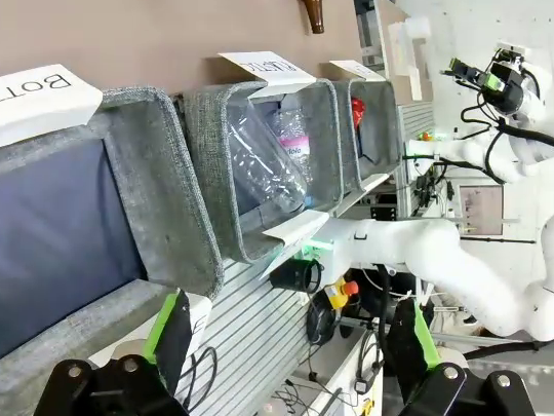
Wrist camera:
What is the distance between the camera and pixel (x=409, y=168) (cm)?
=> 184.6 centimeters.
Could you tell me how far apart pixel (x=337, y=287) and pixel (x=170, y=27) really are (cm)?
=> 82.8 centimeters.
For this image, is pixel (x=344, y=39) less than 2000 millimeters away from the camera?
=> Yep.
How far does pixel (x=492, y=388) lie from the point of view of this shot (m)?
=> 0.083 meters.
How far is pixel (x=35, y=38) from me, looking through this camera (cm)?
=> 29.4 centimeters.
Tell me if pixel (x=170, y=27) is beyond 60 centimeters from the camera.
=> Nope.
